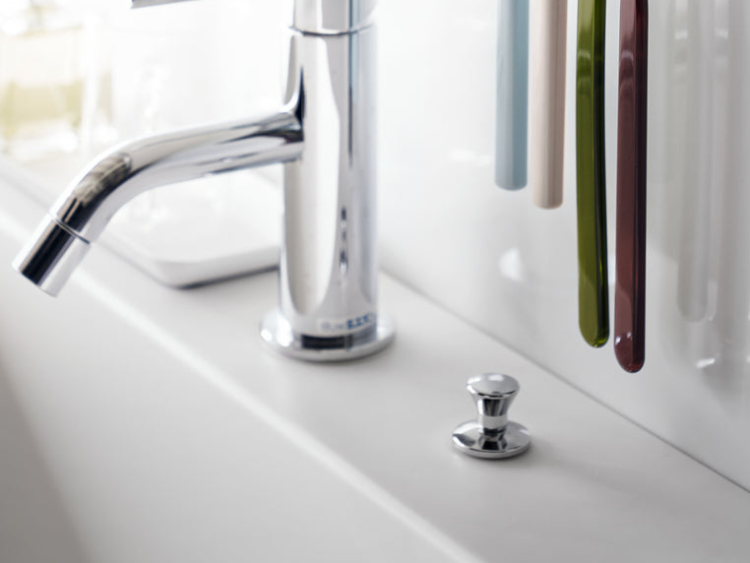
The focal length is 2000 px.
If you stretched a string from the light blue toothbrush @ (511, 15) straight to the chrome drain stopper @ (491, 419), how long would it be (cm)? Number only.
15.1

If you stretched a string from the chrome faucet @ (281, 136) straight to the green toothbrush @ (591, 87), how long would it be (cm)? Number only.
15.5

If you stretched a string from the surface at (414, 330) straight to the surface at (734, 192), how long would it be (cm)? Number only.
19.9

